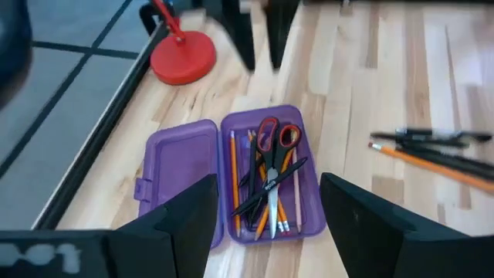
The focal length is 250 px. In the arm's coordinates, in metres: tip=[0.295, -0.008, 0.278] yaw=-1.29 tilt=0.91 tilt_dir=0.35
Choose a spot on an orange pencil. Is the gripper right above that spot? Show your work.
Orange pencil: pixel (453, 174)
Going straight down, the gripper lands at: (275, 263)
Offset right in the image: about 0.277 m
Offset up in the image: about 0.116 m
Image right, in the arm's axes = (cos(yaw), sin(yaw)) = (cos(-1.29), sin(-1.29)) = (0.277, -0.961)
Image up, in the arm's axes = (-sin(yaw), cos(yaw)) = (0.961, 0.277)
Move = offset right * image right + offset up * image up = 0.277 * (0.277, -0.961) + 0.116 * (0.961, 0.277) = (0.188, -0.234) m
Goal = tip + move = (0.295, -0.008) + (0.188, -0.234) = (0.483, -0.242) m
Length of the move = sqrt(0.188^2 + (-0.234)^2) = 0.300 m
Lined up (within 0.02 m)? 0.300 >= 0.02, so no
